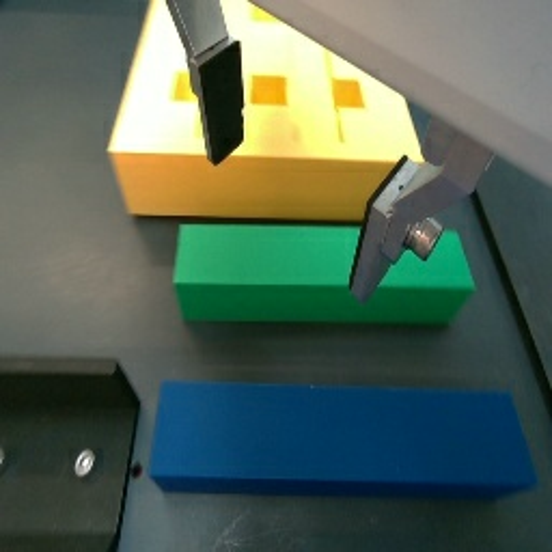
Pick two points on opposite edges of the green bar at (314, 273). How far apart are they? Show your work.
Real span ≈ 19.6 cm
Endpoints: (175, 272), (468, 275)
Span in the image = √((468 - 175)² + (275 - 272)²) = 293 px
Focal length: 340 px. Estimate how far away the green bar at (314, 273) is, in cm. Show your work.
Depth = focal length × real span / span in the image = 340 × 19.6 / 293 = 22.7 cm
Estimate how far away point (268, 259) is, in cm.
22.4
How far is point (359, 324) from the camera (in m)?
0.25
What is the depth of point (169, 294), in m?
0.25
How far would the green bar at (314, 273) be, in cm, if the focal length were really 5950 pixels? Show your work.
Depth = focal length × real span / span in the image = 5950 × 19.6 / 293 = 398.0 cm
